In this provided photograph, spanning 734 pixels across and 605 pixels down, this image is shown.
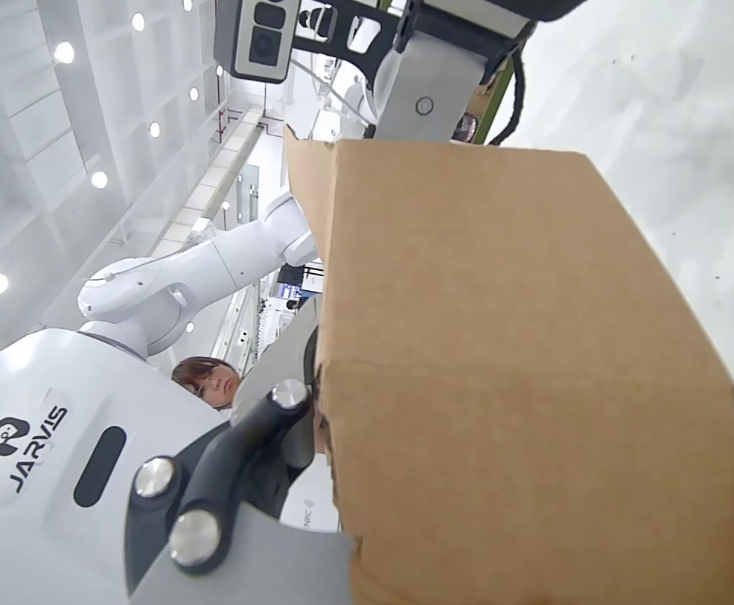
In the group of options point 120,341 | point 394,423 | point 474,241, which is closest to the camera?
point 394,423

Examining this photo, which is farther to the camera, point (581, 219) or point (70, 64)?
point (70, 64)

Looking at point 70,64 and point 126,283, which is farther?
point 70,64

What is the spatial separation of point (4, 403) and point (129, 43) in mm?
6026

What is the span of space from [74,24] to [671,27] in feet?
18.571

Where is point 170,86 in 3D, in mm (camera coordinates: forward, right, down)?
(5098, -3099, -3403)

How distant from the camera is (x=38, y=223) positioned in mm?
3654

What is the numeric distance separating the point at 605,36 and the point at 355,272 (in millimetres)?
396

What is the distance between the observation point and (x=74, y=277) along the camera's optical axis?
158.28 inches

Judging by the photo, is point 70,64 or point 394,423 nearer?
point 394,423

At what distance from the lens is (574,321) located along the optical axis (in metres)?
0.070

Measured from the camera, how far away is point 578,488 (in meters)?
0.056

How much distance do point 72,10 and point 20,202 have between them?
7.390 ft

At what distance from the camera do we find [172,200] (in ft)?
18.417

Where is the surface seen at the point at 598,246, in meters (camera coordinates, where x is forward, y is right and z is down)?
(0.084, 0.054, -0.013)

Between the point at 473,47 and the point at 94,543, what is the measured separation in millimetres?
431

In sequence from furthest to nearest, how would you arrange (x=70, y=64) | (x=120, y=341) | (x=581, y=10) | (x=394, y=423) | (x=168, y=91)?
(x=168, y=91) > (x=70, y=64) > (x=120, y=341) > (x=581, y=10) > (x=394, y=423)

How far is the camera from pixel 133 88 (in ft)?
14.669

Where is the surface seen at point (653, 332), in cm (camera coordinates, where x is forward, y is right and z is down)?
(7.0, 5.7, 0.6)

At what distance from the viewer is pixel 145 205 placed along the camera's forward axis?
201.10 inches

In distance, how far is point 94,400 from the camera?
310mm

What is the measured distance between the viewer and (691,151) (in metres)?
0.225

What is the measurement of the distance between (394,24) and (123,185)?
5.798m
